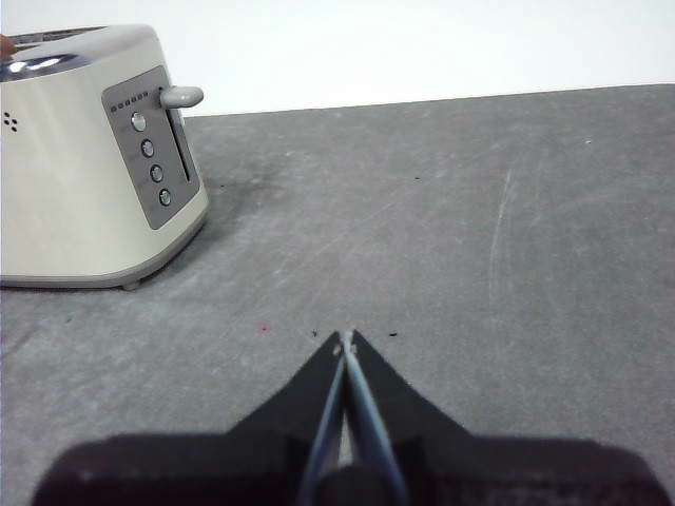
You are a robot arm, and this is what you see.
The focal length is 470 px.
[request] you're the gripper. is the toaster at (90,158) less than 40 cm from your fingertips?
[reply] yes
